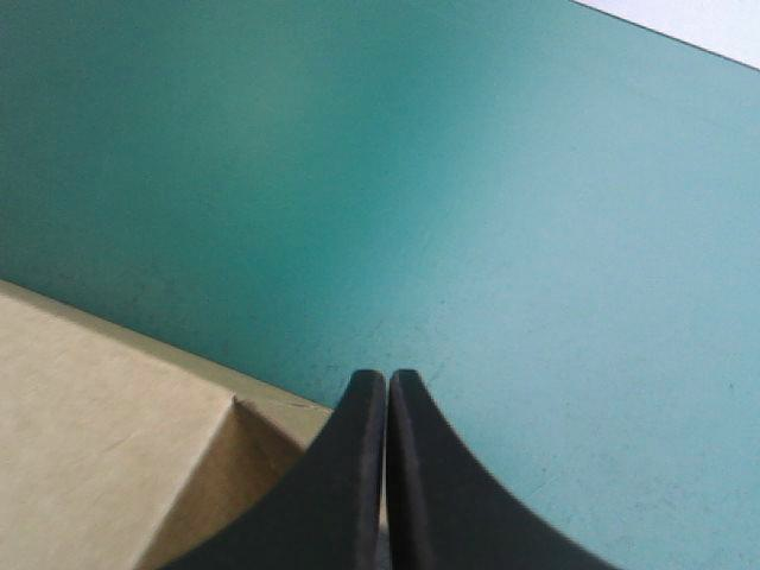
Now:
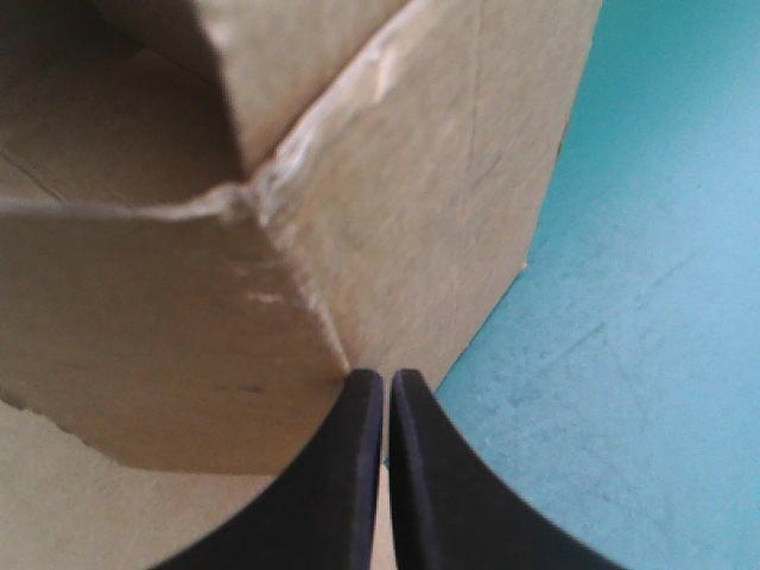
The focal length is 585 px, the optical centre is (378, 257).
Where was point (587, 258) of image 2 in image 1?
hidden
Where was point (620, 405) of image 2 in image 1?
hidden
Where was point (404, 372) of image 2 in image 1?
on the gripper
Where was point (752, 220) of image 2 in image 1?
[483, 334]
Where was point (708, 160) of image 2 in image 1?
[449, 291]
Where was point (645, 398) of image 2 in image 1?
hidden
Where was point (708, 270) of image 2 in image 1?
[457, 384]
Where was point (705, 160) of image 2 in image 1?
[447, 291]
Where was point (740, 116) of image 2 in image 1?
[468, 244]
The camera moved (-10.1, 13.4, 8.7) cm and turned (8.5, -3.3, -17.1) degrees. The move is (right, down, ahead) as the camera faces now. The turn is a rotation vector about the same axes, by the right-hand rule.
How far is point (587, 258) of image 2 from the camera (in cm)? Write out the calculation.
In image 1: hidden, so can't triangulate
Depth ≈ 24.9 cm
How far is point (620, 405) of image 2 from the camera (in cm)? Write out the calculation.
In image 1: hidden, so can't triangulate
Depth ≈ 21.9 cm
